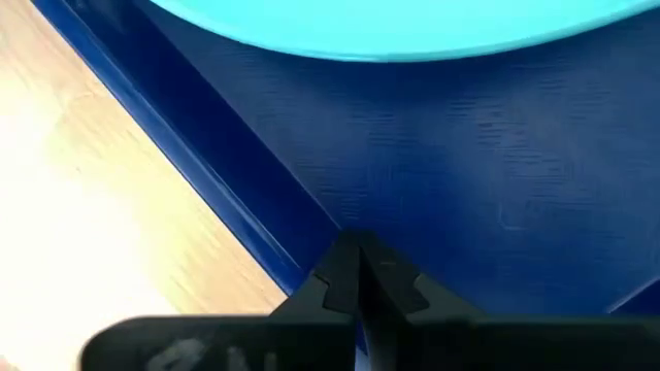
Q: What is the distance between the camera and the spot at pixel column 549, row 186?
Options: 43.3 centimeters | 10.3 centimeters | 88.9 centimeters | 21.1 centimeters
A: 10.3 centimeters
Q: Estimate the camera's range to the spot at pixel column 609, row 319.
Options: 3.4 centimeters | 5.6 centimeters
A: 3.4 centimeters
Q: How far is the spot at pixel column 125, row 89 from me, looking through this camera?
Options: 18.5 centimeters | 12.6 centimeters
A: 12.6 centimeters
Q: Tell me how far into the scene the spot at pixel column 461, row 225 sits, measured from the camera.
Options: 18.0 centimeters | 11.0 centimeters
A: 11.0 centimeters
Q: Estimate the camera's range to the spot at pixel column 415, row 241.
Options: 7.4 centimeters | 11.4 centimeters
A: 11.4 centimeters
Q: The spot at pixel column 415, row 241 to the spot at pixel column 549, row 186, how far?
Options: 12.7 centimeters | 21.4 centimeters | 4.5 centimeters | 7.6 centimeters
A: 4.5 centimeters
